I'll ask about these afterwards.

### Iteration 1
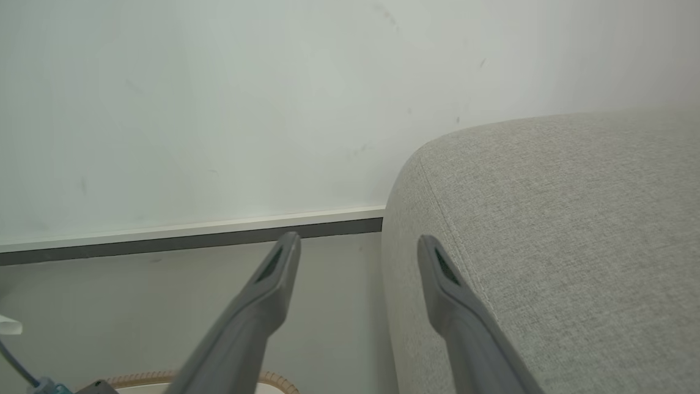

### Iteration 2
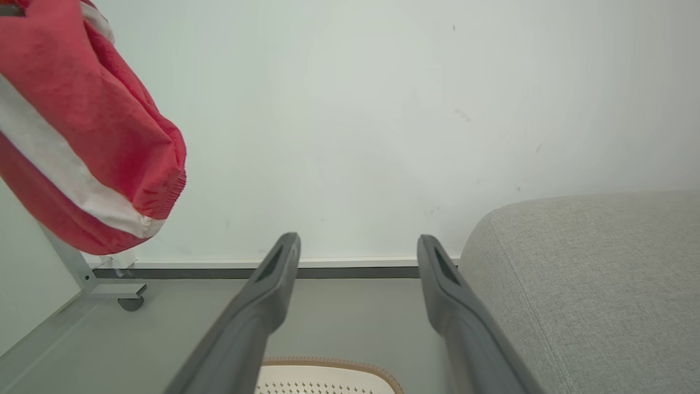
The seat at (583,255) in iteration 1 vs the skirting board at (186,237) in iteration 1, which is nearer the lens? The nearer one is the seat.
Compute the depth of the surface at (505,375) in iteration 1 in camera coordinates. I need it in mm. Somewhere near 54mm.
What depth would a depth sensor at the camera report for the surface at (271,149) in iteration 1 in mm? That's 586mm.
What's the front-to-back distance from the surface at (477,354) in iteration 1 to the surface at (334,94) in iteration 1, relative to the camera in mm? Approximately 472mm.
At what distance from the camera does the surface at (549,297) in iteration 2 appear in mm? The depth is 274mm.
